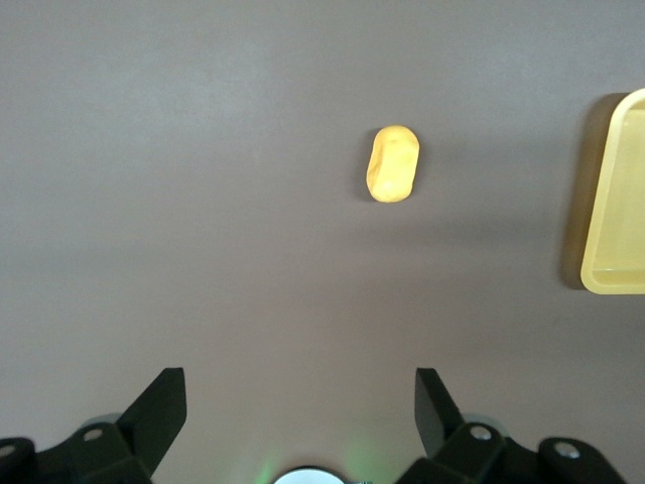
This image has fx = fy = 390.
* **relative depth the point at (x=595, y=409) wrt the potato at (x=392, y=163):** 14.5 cm.
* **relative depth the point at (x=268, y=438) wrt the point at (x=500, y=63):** 17.0 cm.
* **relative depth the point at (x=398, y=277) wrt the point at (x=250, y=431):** -8.4 cm.
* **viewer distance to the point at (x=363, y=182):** 51.1 cm.
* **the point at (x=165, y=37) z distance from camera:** 46.4 cm.
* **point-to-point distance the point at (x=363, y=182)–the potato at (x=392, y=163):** 6.3 cm.
